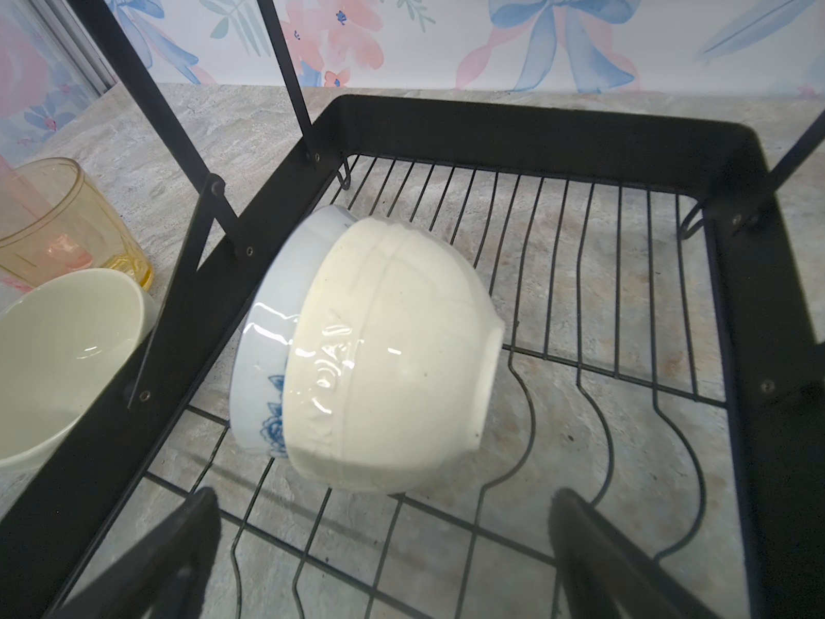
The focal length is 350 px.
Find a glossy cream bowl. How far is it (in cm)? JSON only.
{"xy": [399, 331], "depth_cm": 10.8}
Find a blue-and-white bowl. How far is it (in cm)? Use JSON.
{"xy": [272, 316], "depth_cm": 11.8}
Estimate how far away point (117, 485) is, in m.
0.177
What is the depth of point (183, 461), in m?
0.216
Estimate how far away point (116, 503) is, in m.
0.178
